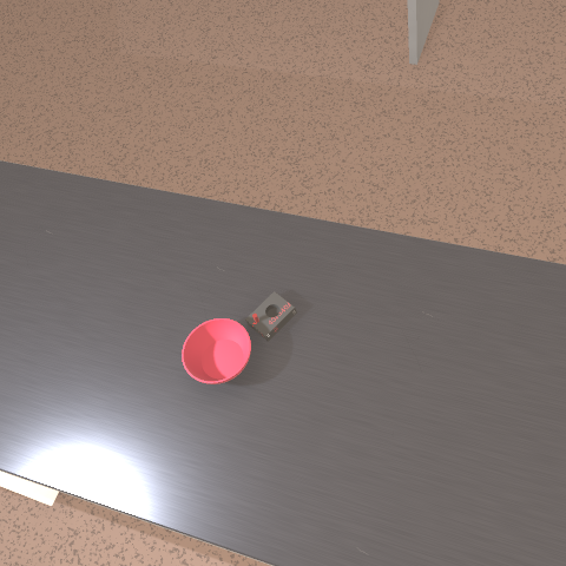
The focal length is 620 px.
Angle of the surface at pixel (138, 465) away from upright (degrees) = 90
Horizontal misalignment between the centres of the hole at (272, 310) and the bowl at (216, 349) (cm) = 10.4
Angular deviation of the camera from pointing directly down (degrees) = 33
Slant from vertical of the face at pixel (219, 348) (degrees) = 90
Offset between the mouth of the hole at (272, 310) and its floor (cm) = 1.2
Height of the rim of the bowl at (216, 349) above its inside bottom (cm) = 3.3
